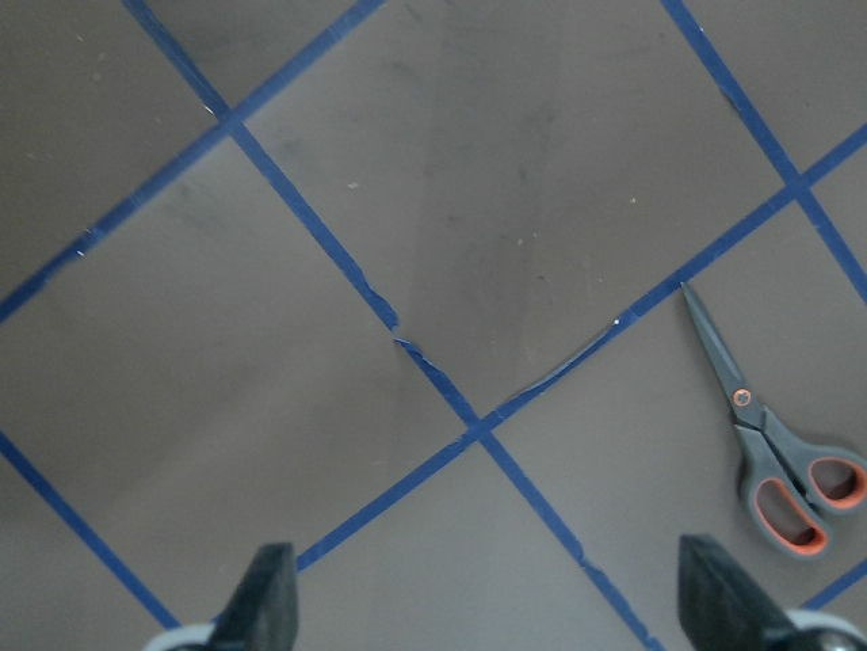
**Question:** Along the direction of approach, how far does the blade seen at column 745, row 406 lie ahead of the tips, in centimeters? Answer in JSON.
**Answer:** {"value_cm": 23.0}

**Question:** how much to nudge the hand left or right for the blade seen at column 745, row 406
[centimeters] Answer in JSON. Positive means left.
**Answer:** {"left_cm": -17.9}

